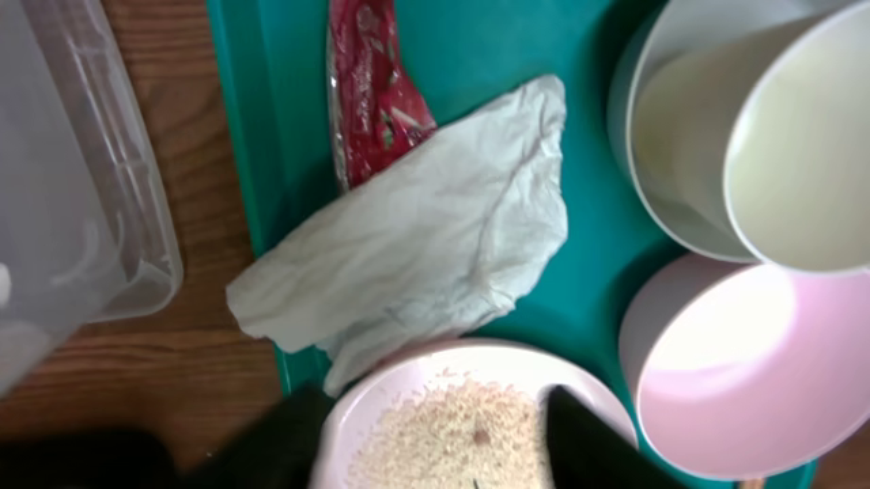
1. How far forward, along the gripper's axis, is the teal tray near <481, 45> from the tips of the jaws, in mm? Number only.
135
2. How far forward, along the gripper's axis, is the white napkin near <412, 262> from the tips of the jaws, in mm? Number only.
105
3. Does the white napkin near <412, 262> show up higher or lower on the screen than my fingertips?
Higher.
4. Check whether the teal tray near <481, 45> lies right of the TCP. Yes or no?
Yes.
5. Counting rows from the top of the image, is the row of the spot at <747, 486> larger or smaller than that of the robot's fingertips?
Larger.
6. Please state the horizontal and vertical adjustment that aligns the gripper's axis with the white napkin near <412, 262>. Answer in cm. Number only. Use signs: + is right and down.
(-1.0, 2.2)
